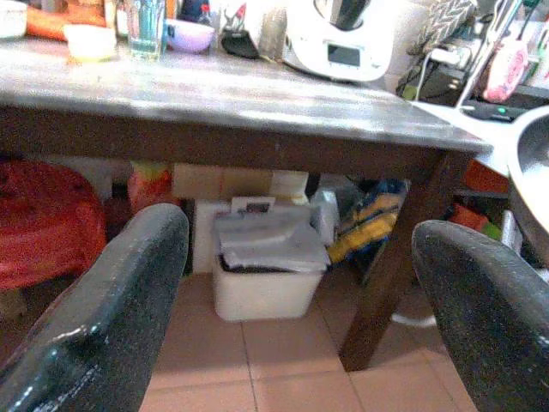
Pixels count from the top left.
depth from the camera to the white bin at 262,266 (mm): 950
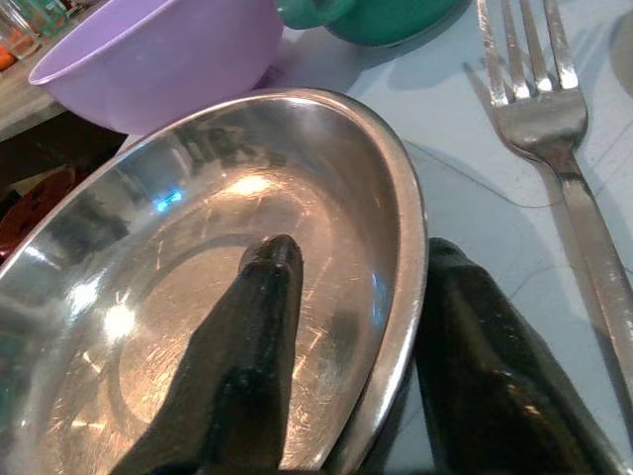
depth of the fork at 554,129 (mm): 112
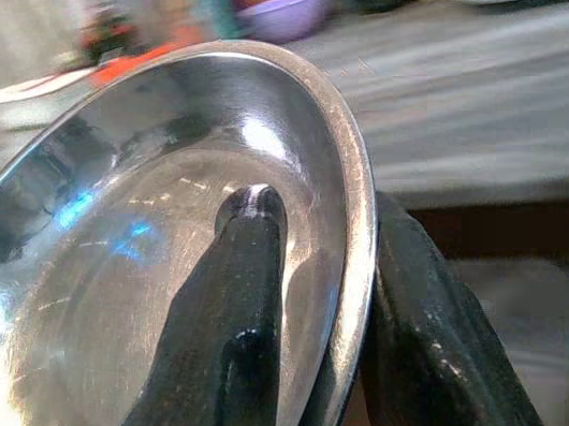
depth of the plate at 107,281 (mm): 163
